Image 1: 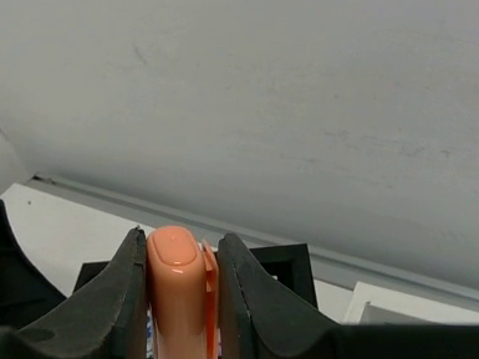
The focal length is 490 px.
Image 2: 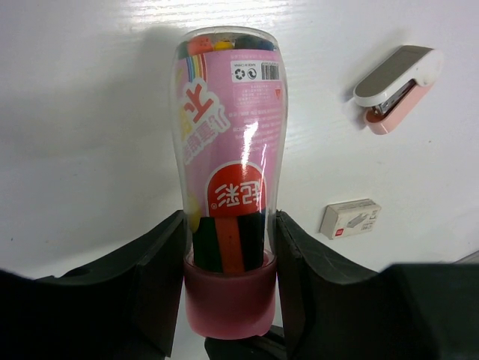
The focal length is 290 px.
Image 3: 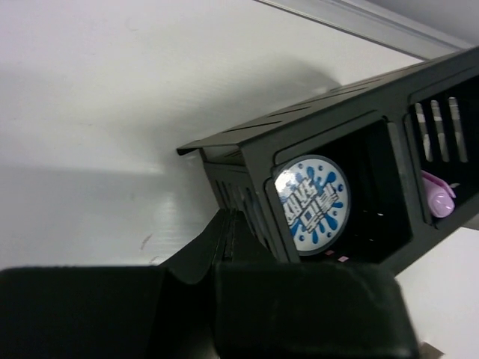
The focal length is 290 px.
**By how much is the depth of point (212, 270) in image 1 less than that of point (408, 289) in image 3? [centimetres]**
24.5 cm

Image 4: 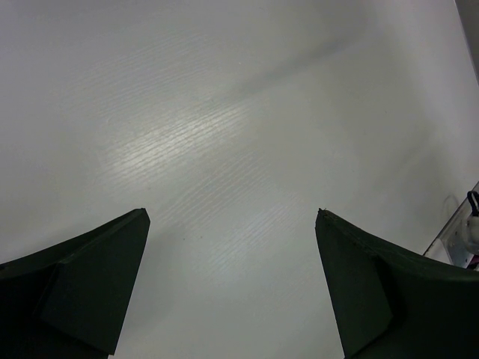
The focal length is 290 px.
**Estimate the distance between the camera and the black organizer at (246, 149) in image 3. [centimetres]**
12.4 cm

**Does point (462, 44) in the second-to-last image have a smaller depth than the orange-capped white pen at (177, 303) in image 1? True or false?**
false

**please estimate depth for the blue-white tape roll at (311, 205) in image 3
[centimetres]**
18.0 cm

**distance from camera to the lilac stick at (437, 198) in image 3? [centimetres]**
17.7 cm

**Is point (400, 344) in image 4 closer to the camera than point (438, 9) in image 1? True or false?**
true

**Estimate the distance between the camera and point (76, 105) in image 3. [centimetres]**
20.8 cm

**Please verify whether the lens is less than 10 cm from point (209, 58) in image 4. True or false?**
false

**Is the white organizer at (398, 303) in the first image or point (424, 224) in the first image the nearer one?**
the white organizer at (398, 303) in the first image

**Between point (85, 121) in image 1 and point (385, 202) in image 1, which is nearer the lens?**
point (385, 202) in image 1

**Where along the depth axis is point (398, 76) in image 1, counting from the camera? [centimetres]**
40.5 cm

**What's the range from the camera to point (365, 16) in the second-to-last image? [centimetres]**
33.6 cm

